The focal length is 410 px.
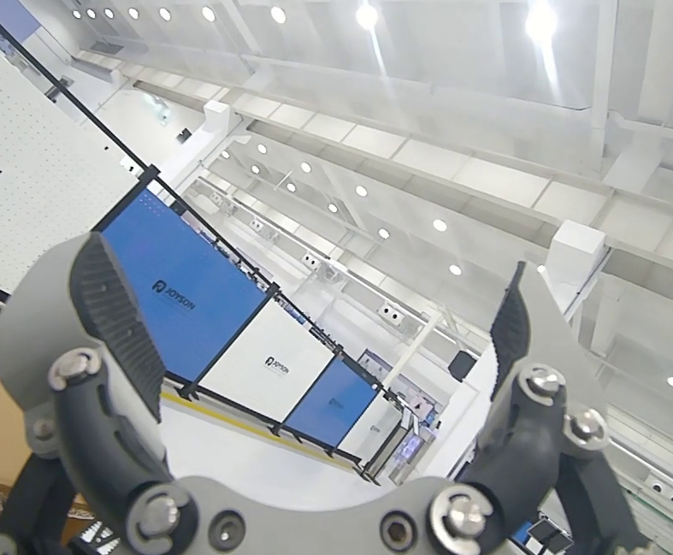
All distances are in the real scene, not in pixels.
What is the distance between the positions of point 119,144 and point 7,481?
2.202 m

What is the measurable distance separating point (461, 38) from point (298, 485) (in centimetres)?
851.3

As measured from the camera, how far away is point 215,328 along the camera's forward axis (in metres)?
3.230

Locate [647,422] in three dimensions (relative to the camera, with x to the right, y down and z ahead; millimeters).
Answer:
(7332, 3448, 9916)

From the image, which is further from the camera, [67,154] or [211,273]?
[211,273]

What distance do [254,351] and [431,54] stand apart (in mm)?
8068

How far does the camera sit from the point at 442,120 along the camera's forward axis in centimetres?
964.0

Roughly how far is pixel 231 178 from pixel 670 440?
14.113 metres

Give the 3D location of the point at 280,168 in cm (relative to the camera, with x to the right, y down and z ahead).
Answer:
(-179.2, -358.4, 1307.9)

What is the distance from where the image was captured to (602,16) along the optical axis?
614.1 cm

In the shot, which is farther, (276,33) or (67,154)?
(276,33)

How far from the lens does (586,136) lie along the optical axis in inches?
314.71

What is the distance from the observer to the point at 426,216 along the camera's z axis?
34.287 ft

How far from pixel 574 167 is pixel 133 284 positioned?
8807 mm

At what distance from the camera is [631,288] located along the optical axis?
323.26 inches

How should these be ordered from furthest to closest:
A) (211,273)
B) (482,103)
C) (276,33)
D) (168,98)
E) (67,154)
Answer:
(168,98)
(276,33)
(482,103)
(211,273)
(67,154)

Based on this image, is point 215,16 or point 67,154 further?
point 215,16

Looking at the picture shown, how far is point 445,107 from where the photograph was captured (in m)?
9.298

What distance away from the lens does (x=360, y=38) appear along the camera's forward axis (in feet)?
30.859

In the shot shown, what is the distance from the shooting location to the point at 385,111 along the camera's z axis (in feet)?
34.343

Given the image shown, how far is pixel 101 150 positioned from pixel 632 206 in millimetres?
8752

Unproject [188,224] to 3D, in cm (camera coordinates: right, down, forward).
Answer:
(-98.2, -35.3, 265.6)

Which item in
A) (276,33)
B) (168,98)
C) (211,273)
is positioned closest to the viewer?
(211,273)
